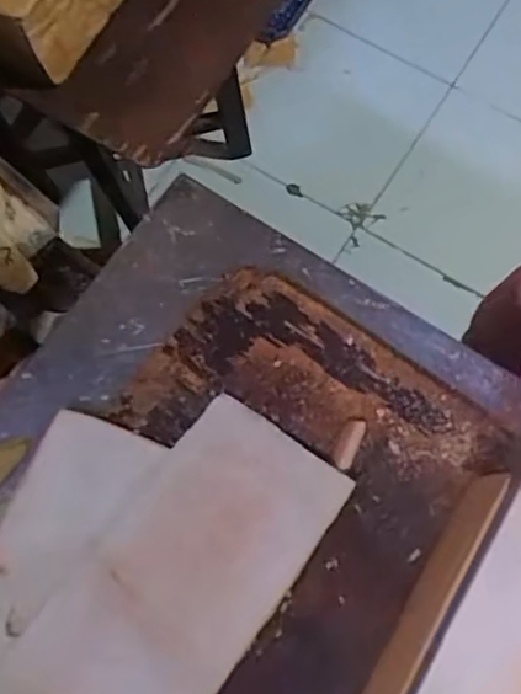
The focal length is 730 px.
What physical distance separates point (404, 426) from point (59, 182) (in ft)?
3.58

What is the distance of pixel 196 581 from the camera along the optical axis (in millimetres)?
508

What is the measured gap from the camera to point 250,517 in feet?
1.68

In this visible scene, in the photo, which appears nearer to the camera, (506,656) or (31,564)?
(506,656)

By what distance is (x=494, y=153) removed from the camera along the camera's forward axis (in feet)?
4.80

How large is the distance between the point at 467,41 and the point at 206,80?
96.1 cm

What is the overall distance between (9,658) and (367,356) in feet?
0.98

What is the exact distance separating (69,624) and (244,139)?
120.1 centimetres

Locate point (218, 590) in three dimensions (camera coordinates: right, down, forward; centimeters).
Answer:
(-2.5, 15.6, 50.6)

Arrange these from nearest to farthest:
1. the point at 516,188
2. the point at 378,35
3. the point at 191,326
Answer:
1. the point at 191,326
2. the point at 516,188
3. the point at 378,35

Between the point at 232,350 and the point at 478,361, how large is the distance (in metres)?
0.18

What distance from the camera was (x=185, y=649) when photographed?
49.8 centimetres

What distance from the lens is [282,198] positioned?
1.51 m

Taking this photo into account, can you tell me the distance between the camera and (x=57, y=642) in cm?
50.7

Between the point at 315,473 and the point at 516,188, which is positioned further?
the point at 516,188

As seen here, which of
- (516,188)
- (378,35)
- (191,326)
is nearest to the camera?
(191,326)

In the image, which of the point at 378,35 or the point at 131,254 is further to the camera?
the point at 378,35

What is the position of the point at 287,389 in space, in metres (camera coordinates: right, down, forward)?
(0.020, 0.029, 0.530)

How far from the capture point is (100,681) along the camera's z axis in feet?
1.64

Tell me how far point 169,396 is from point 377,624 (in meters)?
0.21

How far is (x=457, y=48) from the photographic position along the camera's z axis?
63.28 inches

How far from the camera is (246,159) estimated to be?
1526 mm

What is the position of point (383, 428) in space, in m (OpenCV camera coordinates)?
(0.088, 0.057, 0.519)
